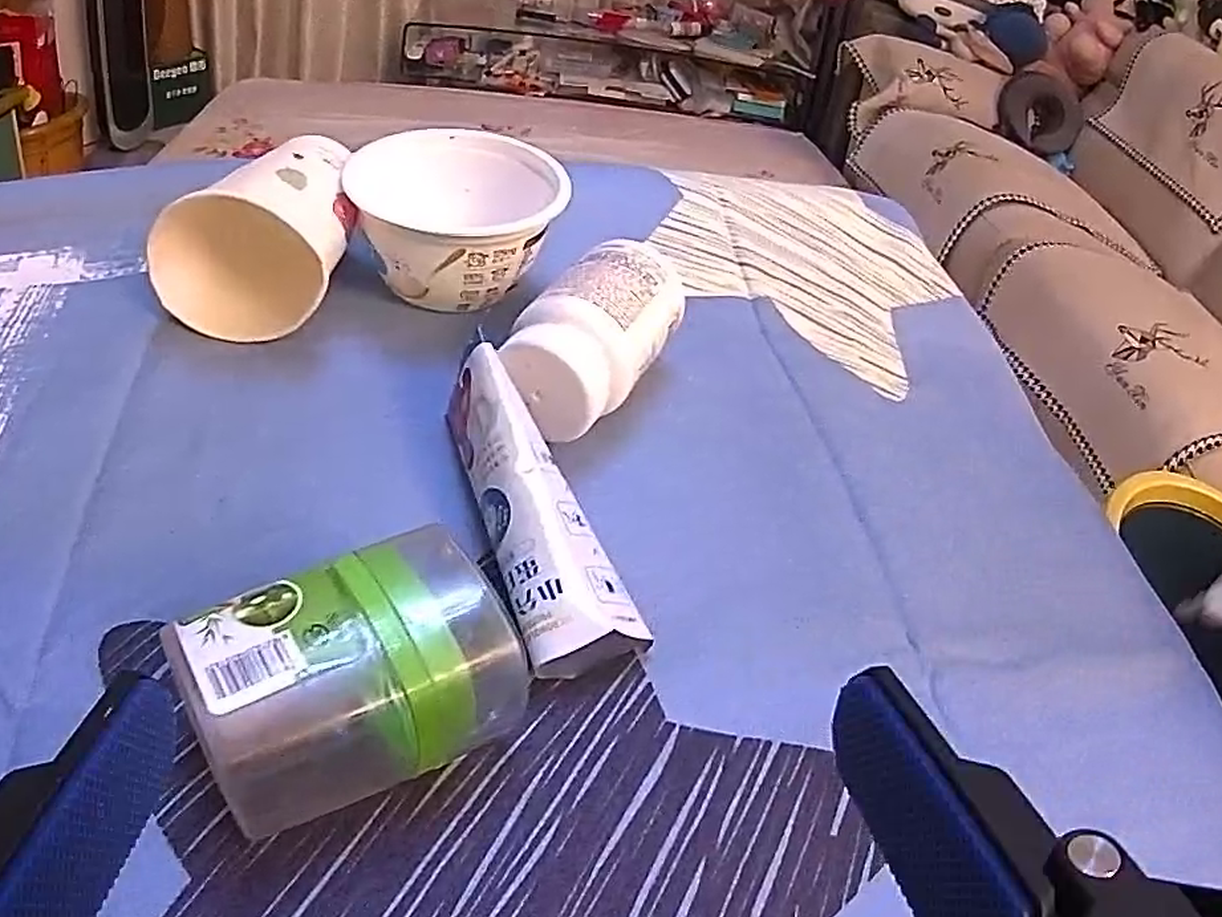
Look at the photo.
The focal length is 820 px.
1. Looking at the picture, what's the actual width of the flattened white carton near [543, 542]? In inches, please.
about 1.1 in
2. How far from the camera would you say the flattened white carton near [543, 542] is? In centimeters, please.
about 22.3 cm
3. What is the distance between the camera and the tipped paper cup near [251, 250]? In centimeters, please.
about 29.8 cm
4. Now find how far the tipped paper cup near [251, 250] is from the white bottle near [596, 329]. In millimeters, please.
about 136 mm
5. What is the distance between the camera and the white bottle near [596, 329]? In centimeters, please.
about 26.8 cm
